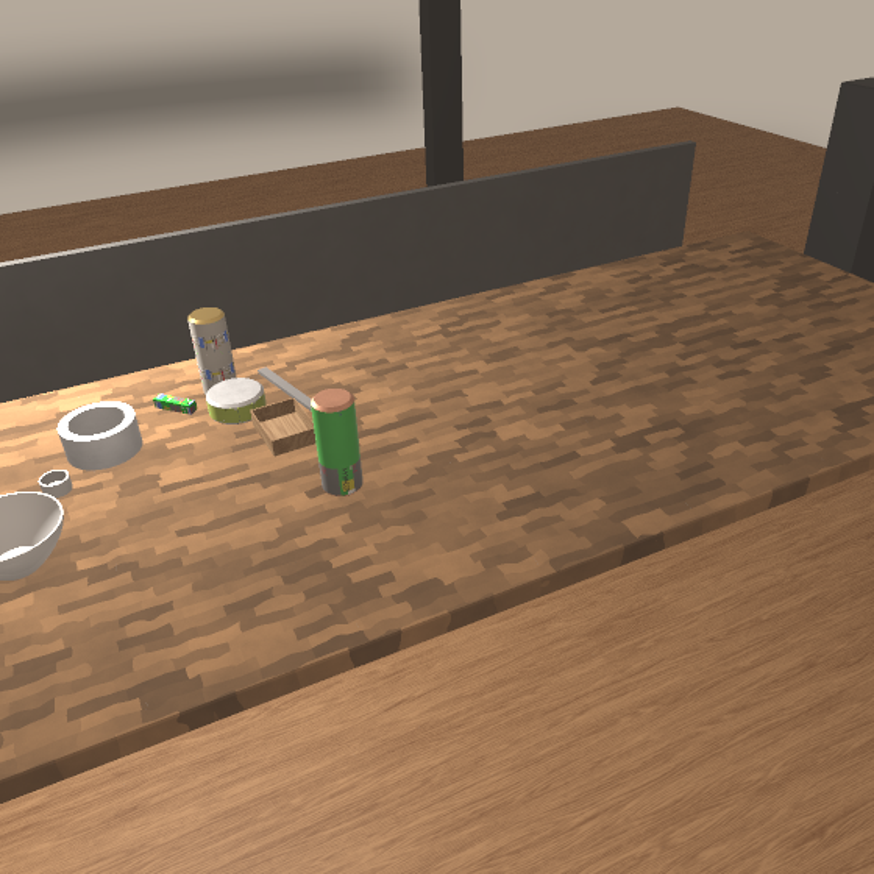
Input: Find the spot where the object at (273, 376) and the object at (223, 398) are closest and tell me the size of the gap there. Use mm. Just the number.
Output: 38
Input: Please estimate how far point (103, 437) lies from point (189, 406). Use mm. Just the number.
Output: 154
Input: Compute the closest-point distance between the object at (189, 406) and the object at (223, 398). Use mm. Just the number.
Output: 21
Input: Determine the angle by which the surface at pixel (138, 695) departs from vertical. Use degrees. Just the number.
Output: 90
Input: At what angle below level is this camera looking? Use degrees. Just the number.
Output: 33
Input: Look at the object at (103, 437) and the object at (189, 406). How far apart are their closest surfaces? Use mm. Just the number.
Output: 65
